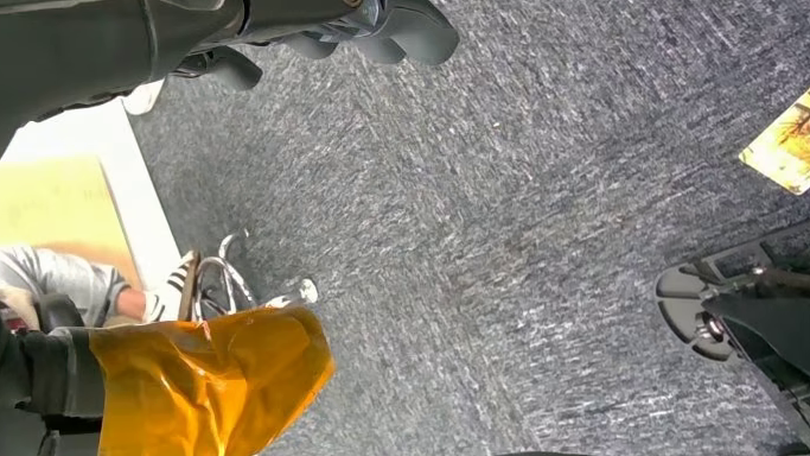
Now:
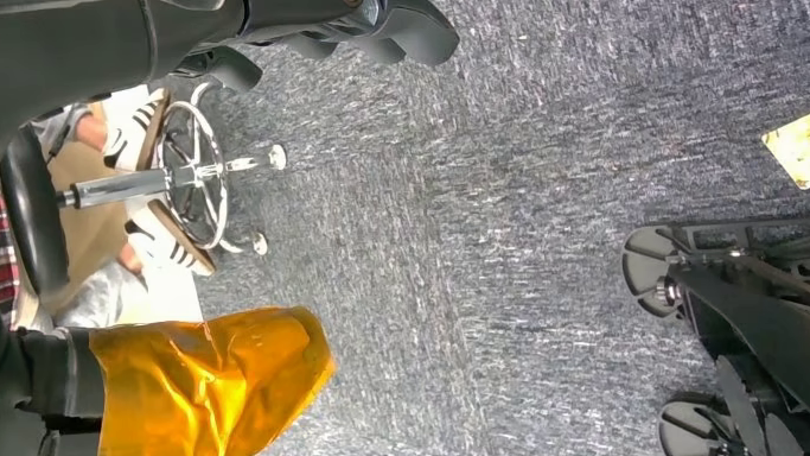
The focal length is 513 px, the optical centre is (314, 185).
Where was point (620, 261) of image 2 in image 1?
[659, 311]
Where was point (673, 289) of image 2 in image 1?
[713, 323]
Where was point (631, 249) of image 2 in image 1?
[664, 296]
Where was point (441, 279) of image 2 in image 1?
[494, 377]
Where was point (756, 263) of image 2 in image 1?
[783, 275]
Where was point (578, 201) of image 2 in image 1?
[597, 261]
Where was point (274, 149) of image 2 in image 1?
[304, 283]
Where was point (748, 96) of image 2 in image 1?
[710, 123]
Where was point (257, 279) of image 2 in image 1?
[315, 424]
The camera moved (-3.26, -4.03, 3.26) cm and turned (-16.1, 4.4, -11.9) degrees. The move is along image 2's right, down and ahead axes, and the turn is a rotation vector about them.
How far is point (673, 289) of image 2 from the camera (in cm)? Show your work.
Match in image 1: (713, 323)
Lens distortion: small
Without the rotation = (713, 323) rotated by (16.1, -4.4, 11.9) degrees = (617, 240)
Shift in x = 617 - 673 = -56 px
Pixels from centre = 617 - 314 = 303 px
Depth = (focal length * move right - pixels from centre * move ahead) / shift = (513 * (-3.26) - 303 * 3.26) / (-56) = (-1672.38 - 987.78) / (-56) = -2660.16 / (-56) = 47.5 cm
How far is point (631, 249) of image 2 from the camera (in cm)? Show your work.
Match in image 1: (664, 296)
Lens distortion: small
Without the rotation = (664, 296) rotated by (16.1, -4.4, 11.9) degrees = (585, 209)
Shift in x = 585 - 631 = -46 px
Pixels from centre = 585 - 314 = 271 px
Depth = (focal length * move right - pixels from centre * move ahead) / shift = (513 * (-3.26) - 271 * 3.26) / (-46) = (-1672.38 - 883.46) / (-46) = -2555.84 / (-46) = 55.6 cm
